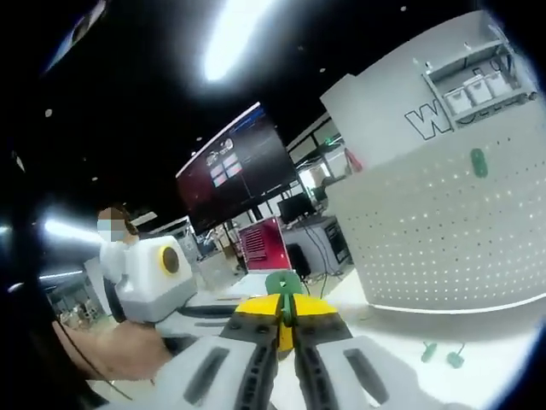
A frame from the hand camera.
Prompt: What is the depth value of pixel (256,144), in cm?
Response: The depth is 62.9 centimetres.

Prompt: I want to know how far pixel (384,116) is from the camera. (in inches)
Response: It's 83.8 inches away.

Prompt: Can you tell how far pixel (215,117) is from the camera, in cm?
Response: The camera is 236.0 centimetres from pixel (215,117).

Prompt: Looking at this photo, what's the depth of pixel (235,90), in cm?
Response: Its depth is about 196.1 centimetres.

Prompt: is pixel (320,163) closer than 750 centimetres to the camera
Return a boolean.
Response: True

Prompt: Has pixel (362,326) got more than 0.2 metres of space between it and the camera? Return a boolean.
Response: True

